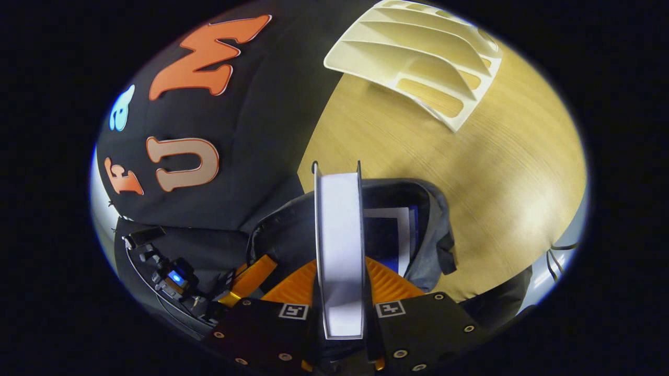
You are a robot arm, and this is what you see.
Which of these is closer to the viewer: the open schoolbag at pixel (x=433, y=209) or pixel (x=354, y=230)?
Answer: pixel (x=354, y=230)
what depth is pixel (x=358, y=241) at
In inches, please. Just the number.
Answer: 4.1
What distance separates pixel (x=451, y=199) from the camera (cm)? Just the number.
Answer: 22.7
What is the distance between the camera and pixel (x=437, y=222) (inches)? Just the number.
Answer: 8.5
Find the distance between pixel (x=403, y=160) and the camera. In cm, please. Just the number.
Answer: 31.0
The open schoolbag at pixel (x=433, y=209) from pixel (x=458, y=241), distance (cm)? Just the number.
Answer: 8.4
